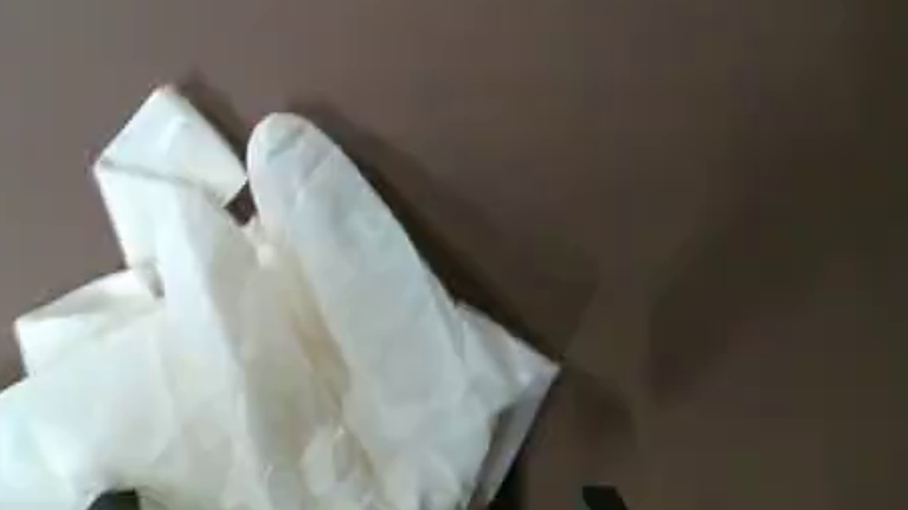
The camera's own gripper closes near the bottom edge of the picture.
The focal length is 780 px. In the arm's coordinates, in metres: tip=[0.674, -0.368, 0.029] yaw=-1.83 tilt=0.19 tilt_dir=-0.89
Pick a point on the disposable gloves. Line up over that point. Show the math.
Disposable gloves: at (306, 408)
Where the gripper would land: (365, 500)
Error right in the picture ~ -0.012 m
Error up in the picture ~ 0.019 m
Picture right, in the arm's axes = (cos(yaw), sin(yaw)) = (cos(-1.83), sin(-1.83)) = (-0.256, -0.967)
Picture up, in the arm's axes = (-sin(yaw), cos(yaw)) = (0.967, -0.256)
Move = error right * picture right + error up * picture up = -0.012 * (-0.256, -0.967) + 0.019 * (0.967, -0.256) = (0.021, 0.007) m
Goal = tip + move = (0.674, -0.368) + (0.021, 0.007) = (0.695, -0.361) m
Distance to move = sqrt(0.021**2 + 0.007**2) = 0.022 m
Lined up before moving (within 0.02 m)? 0.022 >= 0.02, so no
